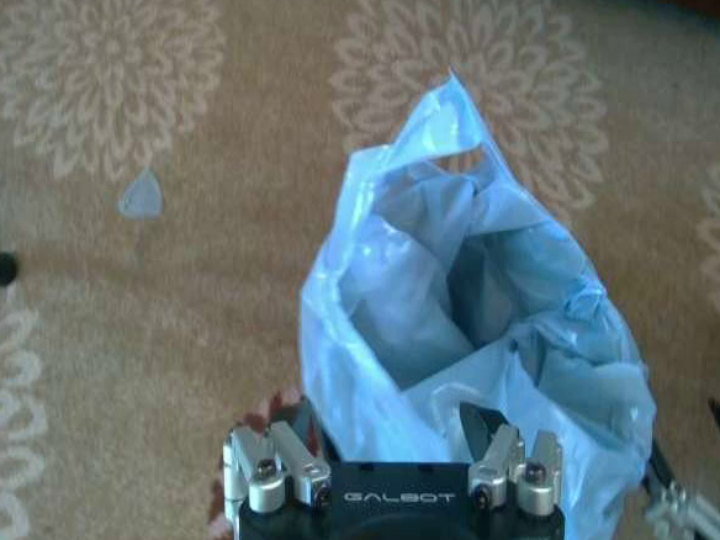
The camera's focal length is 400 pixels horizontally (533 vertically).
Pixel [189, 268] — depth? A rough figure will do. 54 cm or so.
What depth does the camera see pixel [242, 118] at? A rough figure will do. Close to 60 cm.
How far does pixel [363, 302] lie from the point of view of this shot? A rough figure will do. 28 cm or so.
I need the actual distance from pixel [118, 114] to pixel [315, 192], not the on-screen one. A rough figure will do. Around 30 cm.
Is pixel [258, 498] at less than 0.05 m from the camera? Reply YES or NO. NO
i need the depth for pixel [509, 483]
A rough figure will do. 13 cm from the camera.
